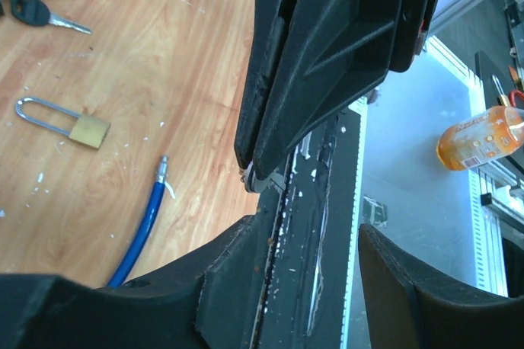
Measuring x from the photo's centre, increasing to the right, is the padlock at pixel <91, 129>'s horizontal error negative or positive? negative
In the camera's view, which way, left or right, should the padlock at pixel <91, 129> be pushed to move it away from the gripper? left
